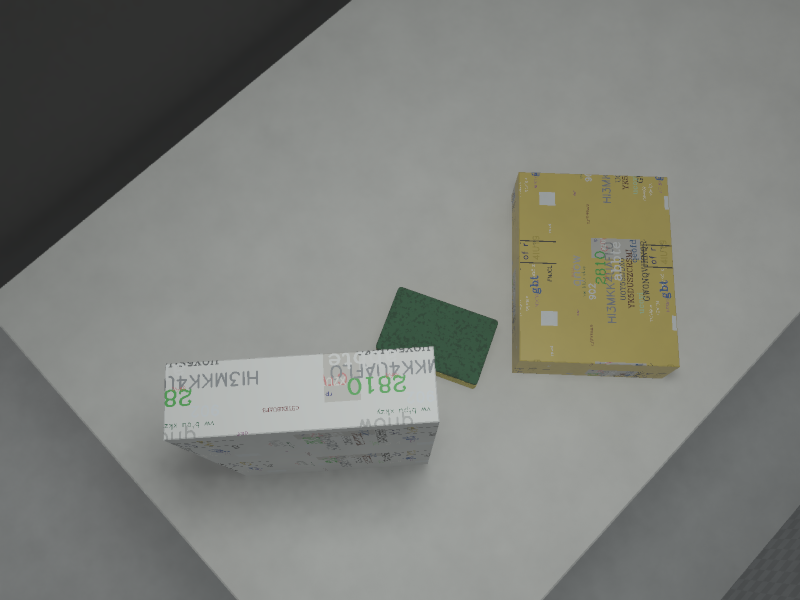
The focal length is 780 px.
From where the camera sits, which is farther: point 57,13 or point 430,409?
point 57,13

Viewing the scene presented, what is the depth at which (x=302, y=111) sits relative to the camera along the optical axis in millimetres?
949

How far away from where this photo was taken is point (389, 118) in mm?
945

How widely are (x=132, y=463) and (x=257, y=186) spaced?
13.38 inches

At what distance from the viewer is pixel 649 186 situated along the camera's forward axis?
33.50 inches

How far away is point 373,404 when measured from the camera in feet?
1.779

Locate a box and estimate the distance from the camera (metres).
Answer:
(305,410), 0.541 metres

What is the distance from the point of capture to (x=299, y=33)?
1.014 metres

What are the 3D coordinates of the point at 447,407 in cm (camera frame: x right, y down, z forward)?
(5.1, 11.5, 84.1)

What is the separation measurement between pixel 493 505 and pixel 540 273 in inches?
9.69

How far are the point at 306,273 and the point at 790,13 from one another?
691 millimetres

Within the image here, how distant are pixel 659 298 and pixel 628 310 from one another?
0.036 metres

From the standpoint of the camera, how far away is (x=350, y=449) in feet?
2.155

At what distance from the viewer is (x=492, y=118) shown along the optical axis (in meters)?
0.944

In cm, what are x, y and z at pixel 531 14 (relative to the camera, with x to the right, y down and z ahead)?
(16.6, -36.0, 98.8)

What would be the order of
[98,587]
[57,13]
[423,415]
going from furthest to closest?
[98,587] > [57,13] > [423,415]

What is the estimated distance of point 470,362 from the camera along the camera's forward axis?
2.707 ft

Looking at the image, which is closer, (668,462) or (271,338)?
(271,338)
